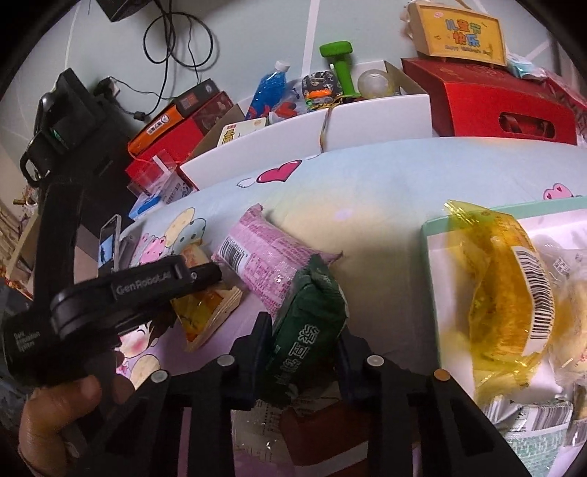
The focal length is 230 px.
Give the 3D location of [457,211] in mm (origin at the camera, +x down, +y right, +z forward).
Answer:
(-28, 93, 104)

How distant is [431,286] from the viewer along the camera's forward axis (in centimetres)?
11.5

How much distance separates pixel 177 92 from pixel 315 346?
749 millimetres

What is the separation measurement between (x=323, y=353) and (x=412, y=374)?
0.04 meters

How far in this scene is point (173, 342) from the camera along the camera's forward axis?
18.0 cm

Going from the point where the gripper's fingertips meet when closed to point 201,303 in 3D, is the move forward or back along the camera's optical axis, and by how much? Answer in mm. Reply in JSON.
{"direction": "forward", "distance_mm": 31}

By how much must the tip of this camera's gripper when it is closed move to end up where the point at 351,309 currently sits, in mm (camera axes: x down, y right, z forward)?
(-4, 34, 11)

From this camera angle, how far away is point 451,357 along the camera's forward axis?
0.317 ft

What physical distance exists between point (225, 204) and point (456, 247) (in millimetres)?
245

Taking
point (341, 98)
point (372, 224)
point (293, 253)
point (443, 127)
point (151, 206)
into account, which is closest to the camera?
point (293, 253)

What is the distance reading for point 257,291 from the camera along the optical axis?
14.7 cm

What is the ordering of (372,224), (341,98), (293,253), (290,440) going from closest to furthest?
(290,440) < (293,253) < (372,224) < (341,98)

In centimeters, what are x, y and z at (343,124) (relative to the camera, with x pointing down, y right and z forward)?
(-17.1, 5.8, 24.6)

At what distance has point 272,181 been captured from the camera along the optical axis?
24.8 centimetres

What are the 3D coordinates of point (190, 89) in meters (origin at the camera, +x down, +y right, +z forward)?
(-0.405, -0.254, 0.381)

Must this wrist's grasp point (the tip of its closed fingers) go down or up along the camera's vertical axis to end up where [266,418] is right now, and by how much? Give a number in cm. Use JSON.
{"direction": "down", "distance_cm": 5.5}

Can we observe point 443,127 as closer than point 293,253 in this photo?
No

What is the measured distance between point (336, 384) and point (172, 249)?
25.6 centimetres

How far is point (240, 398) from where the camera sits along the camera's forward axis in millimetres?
61

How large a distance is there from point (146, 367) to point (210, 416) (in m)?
0.19

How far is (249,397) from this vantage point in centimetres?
6.2

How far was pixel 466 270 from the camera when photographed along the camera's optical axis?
0.381 ft

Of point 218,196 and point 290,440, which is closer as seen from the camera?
point 290,440

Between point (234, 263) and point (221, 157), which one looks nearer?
point (234, 263)

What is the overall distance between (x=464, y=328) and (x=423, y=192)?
118 millimetres

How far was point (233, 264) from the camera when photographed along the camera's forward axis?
16.4 centimetres

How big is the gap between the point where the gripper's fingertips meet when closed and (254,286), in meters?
0.04
